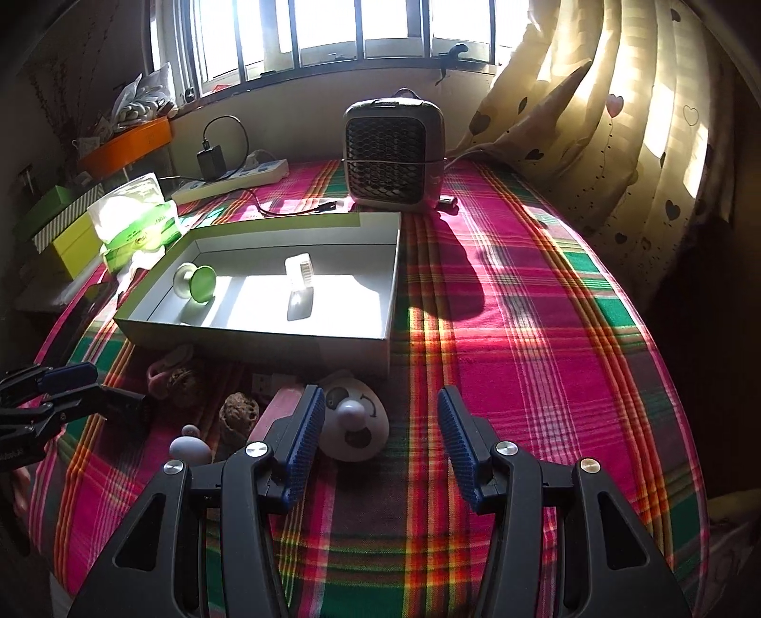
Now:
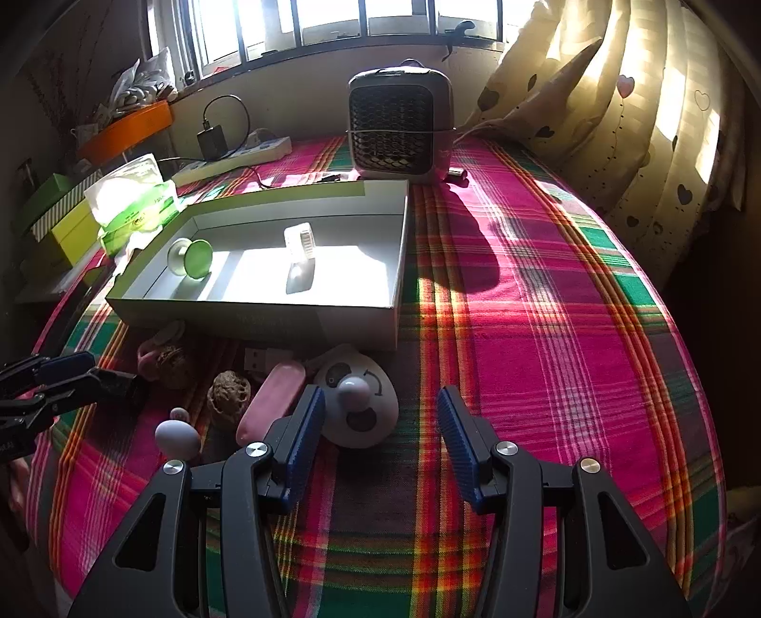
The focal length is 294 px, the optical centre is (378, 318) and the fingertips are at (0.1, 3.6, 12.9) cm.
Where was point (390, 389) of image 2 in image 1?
[382, 411]
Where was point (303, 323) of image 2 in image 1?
[304, 351]
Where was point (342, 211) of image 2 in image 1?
[338, 240]
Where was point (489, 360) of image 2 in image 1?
[472, 383]
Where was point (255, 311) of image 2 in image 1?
[259, 339]
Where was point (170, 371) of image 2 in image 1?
[182, 391]
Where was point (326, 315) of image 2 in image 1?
[326, 344]
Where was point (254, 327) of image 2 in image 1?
[258, 352]
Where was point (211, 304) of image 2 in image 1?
[217, 330]
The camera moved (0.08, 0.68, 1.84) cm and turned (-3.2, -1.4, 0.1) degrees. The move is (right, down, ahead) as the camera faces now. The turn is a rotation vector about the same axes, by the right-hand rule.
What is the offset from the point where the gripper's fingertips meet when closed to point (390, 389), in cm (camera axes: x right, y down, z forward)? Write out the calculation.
Match in image 1: (382, 411)
Lens distortion: small
Corrected for the turn = (382, 411) rotated by (3.2, 1.4, -0.1) degrees = (389, 393)
Shift in y = 393 - 389 = 4 px, too small to triangulate
Estimated depth ≈ 12.8 cm
Right of the camera = (x - centre x) · depth / focal length = (390 - 378) · 12.8 / 294 = 0.5 cm
Down from the camera = (y - centre y) · depth / focal length = (389 - 318) · 12.8 / 294 = 3.1 cm
Offset = (right, down, depth) - fingertips = (0.5, 3.1, 12.8) - (0.1, 3.6, 12.9) = (0.4, -0.5, -0.1) cm
Between the fingers? yes
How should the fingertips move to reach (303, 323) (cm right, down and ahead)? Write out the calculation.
Match in image 1: (304, 351)
Lens distortion: small
Corrected for the turn = (304, 351) rotated by (3.2, 1.4, -0.1) degrees = (312, 334)
Shift in y = 334 - 323 = 11 px
Pixels from centre = 334 - 318 = 16 px
Depth = (focal length · move down - pixels from centre · move ahead) / shift = (294 · 0.68 - 16 · 1.84) / 11 = (199.92 - 29.44) / 11 = 170.48 / 11 = 15.5 cm
Right of the camera ≈ -4.1 cm
Down from the camera ≈ 0.3 cm
Offset = (right, down, depth) - fingertips = (-4.1, 0.3, 15.5) - (0.1, 3.6, 12.9) = (-4.2, -3.3, 2.6) cm
Between the fingers? no
